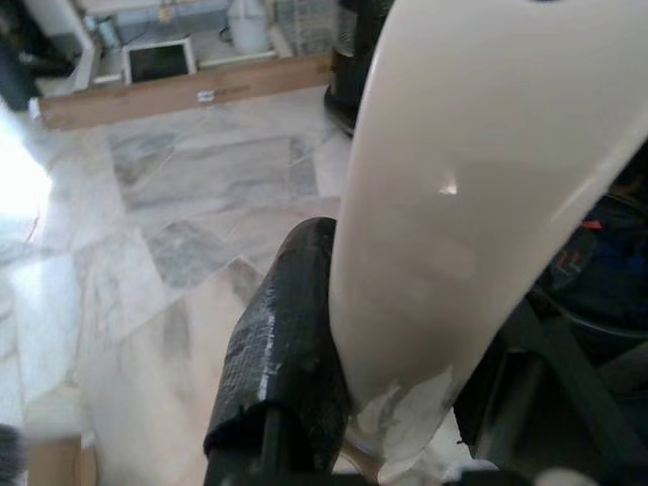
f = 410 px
Prompt: Can you measure the spot at 2,359 to the spot at 67,284? (Unit: meters) Just the number.
Response: 0.183

Prompt: Can you measure the spot at 191,203 to the spot at 415,224? (Unit: meters) Just the number.
Response: 1.055

Prompt: Can you measure the spot at 200,234 to the spot at 400,435? (Unit: meters) Just the number.
Response: 0.972

Prompt: Depth estimate for the spot at 200,234, please. (Unit: meters) Just the number.
Response: 0.990

